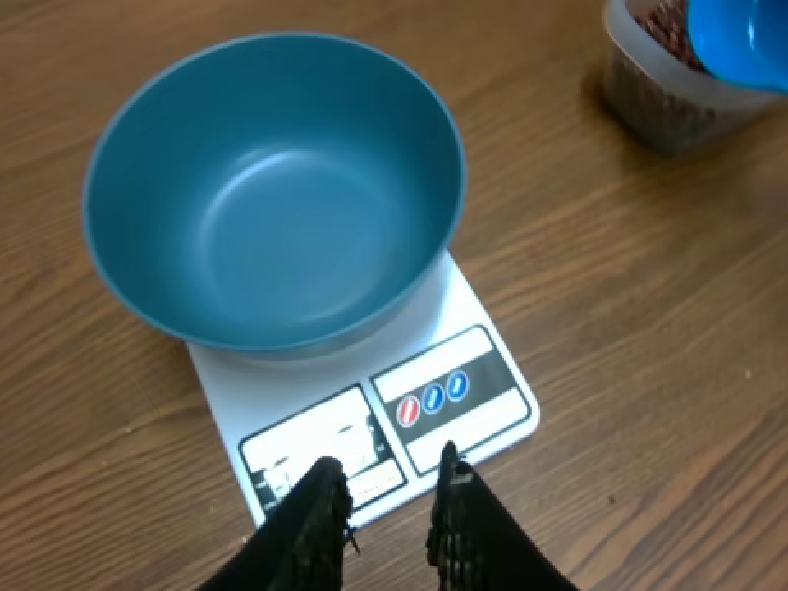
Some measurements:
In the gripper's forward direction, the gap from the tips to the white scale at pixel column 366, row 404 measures 14.9 centimeters.
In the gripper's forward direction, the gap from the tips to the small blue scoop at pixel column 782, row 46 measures 21.3 centimeters.
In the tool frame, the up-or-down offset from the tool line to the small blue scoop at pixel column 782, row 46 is 6.8 centimeters up.
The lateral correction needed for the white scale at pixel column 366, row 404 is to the left.
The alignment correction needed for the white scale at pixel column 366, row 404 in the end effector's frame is 1.6 centimeters left and 9.7 centimeters down.
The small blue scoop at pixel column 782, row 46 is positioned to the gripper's right.
